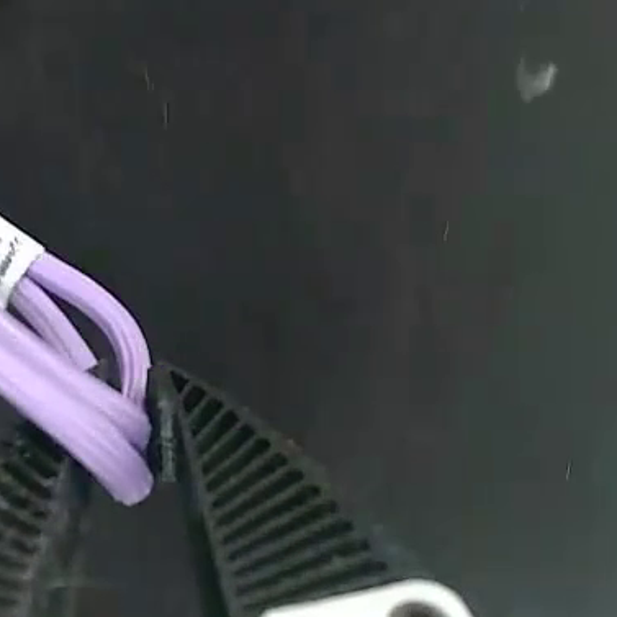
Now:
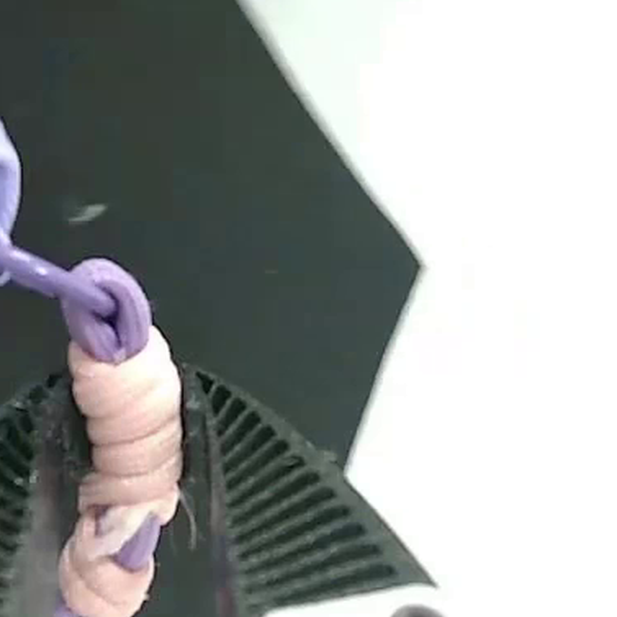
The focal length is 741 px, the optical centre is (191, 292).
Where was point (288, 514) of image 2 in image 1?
on the gripper
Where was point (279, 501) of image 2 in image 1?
on the gripper
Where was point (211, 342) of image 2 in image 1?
out of view
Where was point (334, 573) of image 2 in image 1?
on the gripper
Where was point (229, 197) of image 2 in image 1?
out of view
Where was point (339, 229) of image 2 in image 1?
out of view
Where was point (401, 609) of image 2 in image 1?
on the gripper
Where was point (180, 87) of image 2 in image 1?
out of view
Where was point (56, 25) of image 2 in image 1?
out of view
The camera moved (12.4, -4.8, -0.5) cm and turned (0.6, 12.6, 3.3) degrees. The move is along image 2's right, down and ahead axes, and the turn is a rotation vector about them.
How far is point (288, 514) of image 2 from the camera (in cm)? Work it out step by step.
Same point in image 1: it moves with the camera, so can't triangulate
Depth by eye ≈ 9.8 cm
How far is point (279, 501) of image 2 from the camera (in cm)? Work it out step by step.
Same point in image 1: it moves with the camera, so can't triangulate
Depth by eye ≈ 10.1 cm
